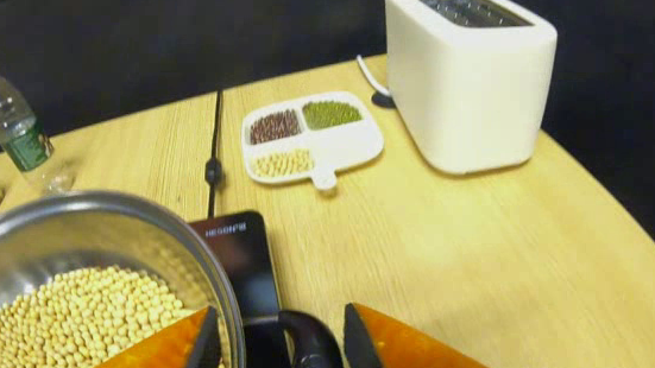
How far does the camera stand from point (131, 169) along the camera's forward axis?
0.438 metres

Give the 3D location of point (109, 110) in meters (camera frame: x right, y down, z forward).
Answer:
(-0.408, -0.151, 0.621)

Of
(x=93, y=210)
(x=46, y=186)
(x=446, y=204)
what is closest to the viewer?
(x=93, y=210)

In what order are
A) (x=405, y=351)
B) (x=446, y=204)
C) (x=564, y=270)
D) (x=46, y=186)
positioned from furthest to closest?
(x=46, y=186) > (x=446, y=204) > (x=564, y=270) > (x=405, y=351)

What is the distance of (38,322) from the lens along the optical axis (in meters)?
0.203

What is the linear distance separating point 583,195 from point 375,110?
27.4 cm

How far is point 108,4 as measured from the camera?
481 mm

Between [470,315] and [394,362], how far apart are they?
0.171 meters

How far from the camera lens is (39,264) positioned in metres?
0.227

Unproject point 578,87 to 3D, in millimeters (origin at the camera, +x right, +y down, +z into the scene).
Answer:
(557, -215, 671)

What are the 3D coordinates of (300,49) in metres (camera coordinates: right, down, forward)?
(-0.044, -0.271, 0.639)

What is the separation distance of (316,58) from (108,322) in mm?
597

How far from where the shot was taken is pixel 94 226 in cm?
22.3

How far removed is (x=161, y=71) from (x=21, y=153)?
31.3 centimetres

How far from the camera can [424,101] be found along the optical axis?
1.134ft

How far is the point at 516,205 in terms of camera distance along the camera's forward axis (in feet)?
1.026

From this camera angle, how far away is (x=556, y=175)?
1.080ft

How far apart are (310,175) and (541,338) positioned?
0.874 ft

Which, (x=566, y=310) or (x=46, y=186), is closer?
(x=566, y=310)

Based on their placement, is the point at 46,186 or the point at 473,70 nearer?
the point at 473,70

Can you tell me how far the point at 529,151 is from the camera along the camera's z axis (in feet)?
1.109

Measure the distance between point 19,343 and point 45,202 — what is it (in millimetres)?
128

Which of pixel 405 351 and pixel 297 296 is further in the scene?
pixel 297 296
